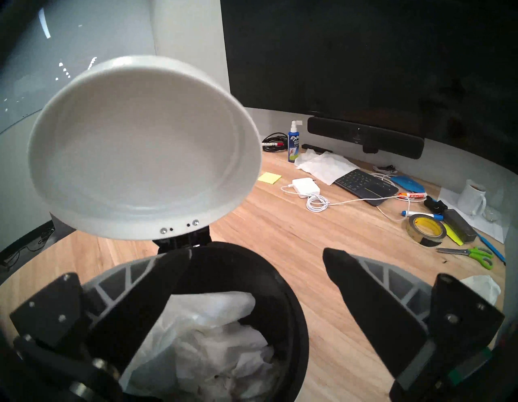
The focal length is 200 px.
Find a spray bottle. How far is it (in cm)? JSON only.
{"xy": [293, 142], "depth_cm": 88.2}
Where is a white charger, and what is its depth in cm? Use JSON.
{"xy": [306, 186], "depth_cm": 69.8}
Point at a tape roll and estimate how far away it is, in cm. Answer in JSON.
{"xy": [425, 228], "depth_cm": 48.5}
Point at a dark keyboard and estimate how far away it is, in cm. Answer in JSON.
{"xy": [364, 185], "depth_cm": 68.5}
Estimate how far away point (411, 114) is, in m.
0.554
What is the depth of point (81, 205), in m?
0.151
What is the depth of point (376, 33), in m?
0.510
